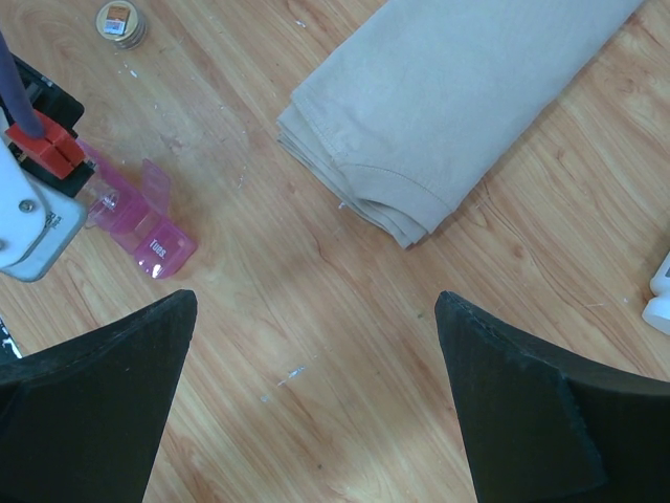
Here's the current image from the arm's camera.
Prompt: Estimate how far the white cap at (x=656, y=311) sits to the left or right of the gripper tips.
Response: Right by 22.5 cm

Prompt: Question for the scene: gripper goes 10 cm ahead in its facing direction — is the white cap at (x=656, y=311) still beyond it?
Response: No

